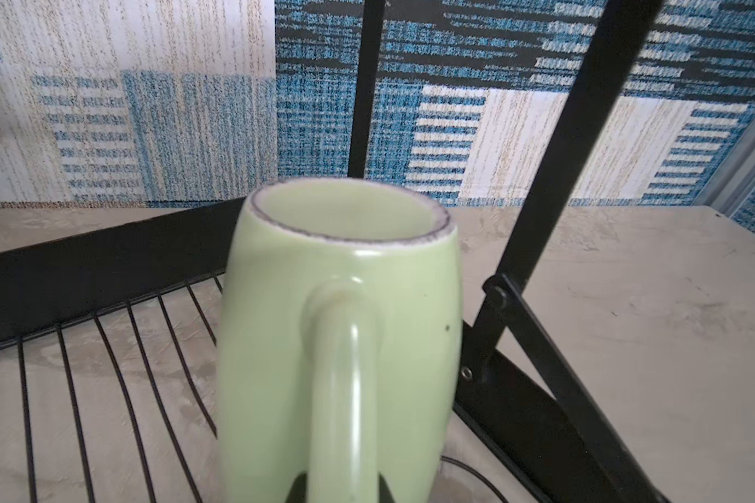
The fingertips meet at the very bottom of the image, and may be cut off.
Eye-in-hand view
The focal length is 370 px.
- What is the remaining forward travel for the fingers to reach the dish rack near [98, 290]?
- 12.7 centimeters
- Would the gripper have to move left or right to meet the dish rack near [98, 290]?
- left
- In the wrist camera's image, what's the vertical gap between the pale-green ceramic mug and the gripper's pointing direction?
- up: 4.8 centimeters
